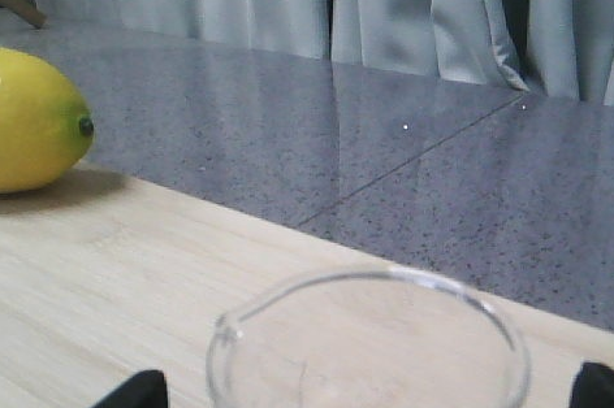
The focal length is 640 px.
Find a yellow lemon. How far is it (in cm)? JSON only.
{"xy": [24, 118], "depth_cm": 25.8}
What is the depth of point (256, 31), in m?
0.670
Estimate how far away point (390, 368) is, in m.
0.185
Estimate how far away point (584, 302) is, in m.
0.249
